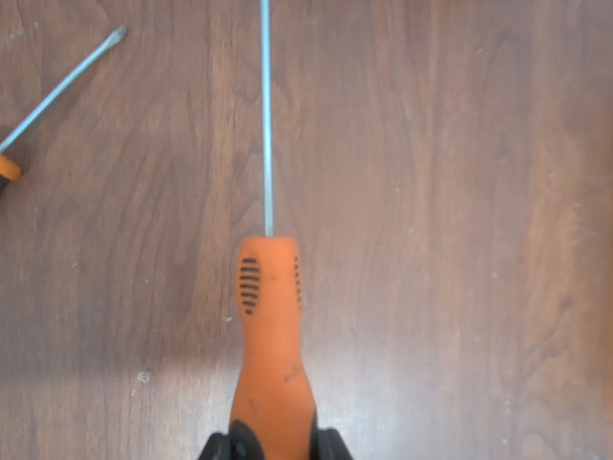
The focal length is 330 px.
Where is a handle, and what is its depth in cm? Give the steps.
Location: (274, 403)
Edges: (237, 387), (311, 390)
Size in pixels = √((311 − 237)² + (390 − 387)²) = 74 px
Real size ≈ 1.8 cm
Distance from the camera = focal length × real size / size in pixels = 330 × 1.8 / 74 = 8.0 cm
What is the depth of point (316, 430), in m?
0.080
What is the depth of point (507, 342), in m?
0.189
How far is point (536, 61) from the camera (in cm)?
19.2
